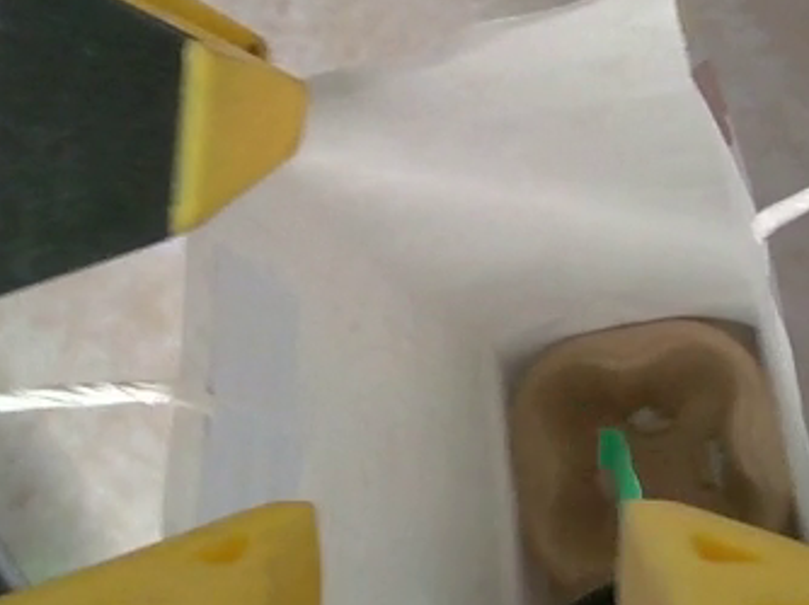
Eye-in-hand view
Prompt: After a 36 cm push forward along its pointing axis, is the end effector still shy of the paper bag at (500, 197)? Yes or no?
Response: no

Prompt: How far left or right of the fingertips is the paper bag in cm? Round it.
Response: right by 1 cm

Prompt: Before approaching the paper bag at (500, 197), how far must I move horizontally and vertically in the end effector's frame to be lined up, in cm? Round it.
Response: right by 1 cm, then down by 5 cm

